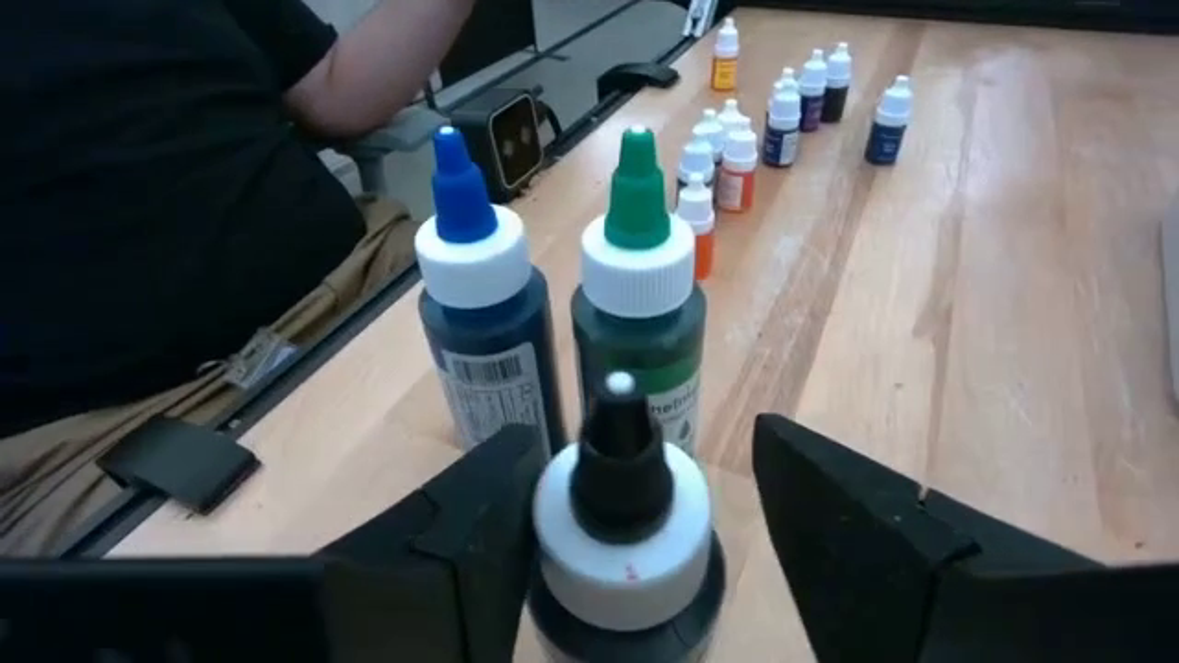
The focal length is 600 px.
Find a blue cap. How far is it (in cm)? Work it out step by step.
Location: (465, 220)
Opposite edges: (460, 134), (467, 242)
Apparent span = √((467 - 460)² + (242 - 134)²) = 108 px
Physical span ≈ 2.4 cm
Distance from the camera = focal length × physical span / apparent span = 600 × 2.4 / 108 = 13.3 cm
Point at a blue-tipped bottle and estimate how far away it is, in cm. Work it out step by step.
Location: (485, 295)
Opposite edges: (420, 300), (546, 285)
Apparent span = √((546 - 420)² + (300 - 285)²) = 127 px
Physical span ≈ 3.3 cm
Distance from the camera = focal length × physical span / apparent span = 600 × 3.3 / 127 = 15.6 cm
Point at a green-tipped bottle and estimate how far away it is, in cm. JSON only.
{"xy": [640, 306], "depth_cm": 13.9}
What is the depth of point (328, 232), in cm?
66.1
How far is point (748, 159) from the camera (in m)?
0.308
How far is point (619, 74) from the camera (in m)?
0.475
